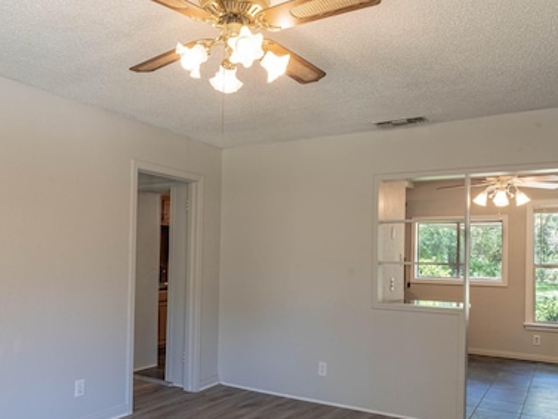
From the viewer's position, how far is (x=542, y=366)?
6.52 m

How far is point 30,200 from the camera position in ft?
10.9

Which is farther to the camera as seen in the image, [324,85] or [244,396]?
[244,396]

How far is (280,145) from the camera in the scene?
198 inches

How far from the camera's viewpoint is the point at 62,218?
3543 mm

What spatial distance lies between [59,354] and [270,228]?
2284mm

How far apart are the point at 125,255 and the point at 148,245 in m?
1.90

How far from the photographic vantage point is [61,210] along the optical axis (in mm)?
3534

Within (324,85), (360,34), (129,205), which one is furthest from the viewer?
(129,205)

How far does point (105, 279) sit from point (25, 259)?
703 millimetres

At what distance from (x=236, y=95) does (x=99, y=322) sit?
199 cm

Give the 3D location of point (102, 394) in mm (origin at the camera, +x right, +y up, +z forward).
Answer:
(-1377, -1446, 3803)

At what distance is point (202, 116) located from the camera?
4112 millimetres

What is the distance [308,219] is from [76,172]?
214 centimetres

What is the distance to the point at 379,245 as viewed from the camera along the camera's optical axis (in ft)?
14.8

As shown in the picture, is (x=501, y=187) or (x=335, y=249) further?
(x=501, y=187)

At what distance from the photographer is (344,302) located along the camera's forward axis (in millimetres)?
4569

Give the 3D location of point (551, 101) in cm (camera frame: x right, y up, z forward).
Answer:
(188, 74, 372)

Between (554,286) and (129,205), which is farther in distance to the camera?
(554,286)

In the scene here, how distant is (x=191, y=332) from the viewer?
4845mm

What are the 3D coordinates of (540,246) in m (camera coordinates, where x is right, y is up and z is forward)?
(3.47, -0.51, 7.00)

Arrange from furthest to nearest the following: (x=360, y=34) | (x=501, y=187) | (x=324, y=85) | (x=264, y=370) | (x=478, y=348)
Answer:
(x=478, y=348) → (x=501, y=187) → (x=264, y=370) → (x=324, y=85) → (x=360, y=34)

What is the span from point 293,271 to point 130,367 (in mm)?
1726
